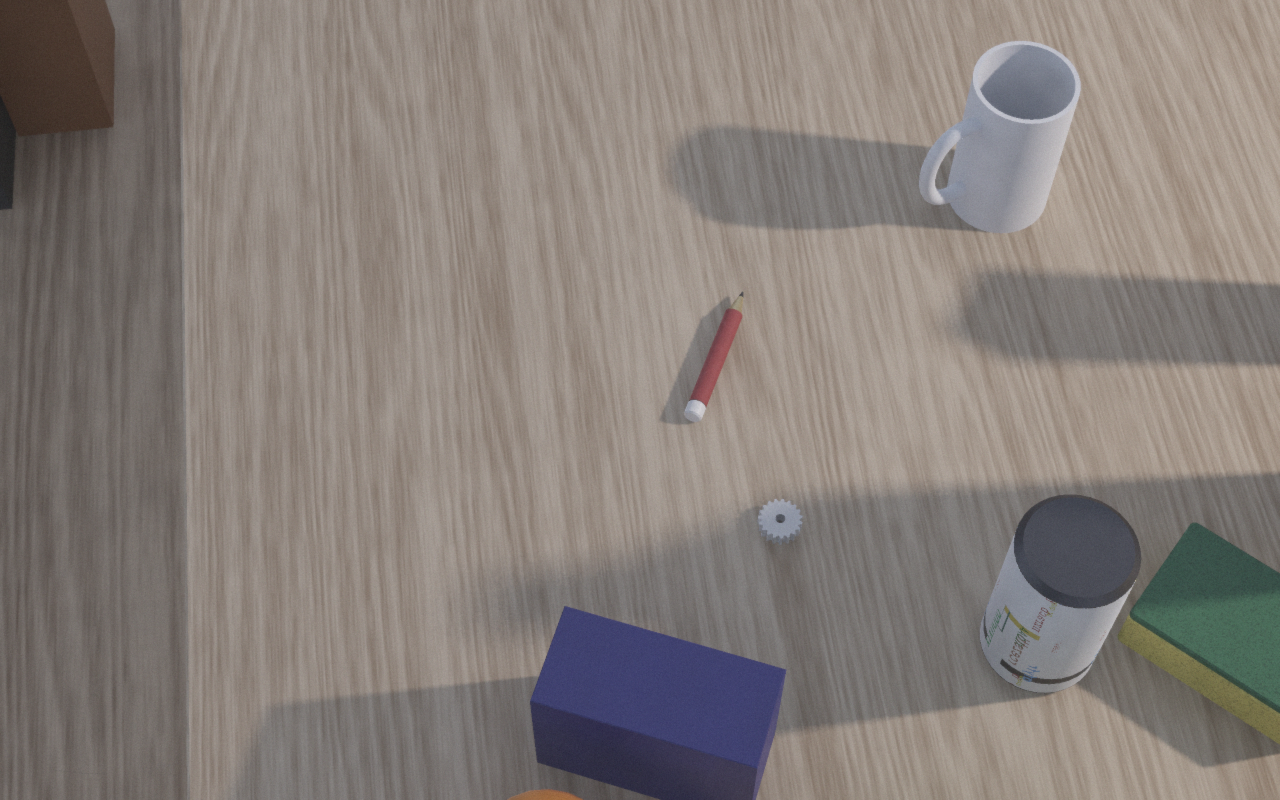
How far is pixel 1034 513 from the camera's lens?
3.295 feet

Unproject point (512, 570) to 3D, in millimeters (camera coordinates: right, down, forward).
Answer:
(-75, 100, 1121)

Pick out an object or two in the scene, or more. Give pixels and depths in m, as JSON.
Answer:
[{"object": "marker", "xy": [714, 361], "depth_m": 1.183}, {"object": "can", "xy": [1059, 592], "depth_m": 0.981}]

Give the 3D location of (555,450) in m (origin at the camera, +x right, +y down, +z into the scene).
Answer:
(-0.051, 0.031, 1.163)

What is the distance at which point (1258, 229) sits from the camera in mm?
1250

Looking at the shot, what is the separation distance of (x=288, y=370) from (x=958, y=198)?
440 millimetres

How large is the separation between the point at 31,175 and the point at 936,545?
1377 millimetres

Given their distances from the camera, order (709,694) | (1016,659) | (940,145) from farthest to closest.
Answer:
(940,145), (1016,659), (709,694)

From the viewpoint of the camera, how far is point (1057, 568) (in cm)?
98.8

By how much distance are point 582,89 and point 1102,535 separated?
0.505m

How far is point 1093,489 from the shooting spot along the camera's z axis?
1.151 metres

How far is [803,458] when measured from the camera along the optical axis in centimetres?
116.1

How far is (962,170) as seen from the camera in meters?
1.223

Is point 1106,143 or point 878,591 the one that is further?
point 1106,143

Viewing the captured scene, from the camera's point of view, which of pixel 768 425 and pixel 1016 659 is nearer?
pixel 1016 659

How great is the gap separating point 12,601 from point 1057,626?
3.985ft

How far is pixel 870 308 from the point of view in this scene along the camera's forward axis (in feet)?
3.993

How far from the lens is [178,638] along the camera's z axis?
6.111 feet
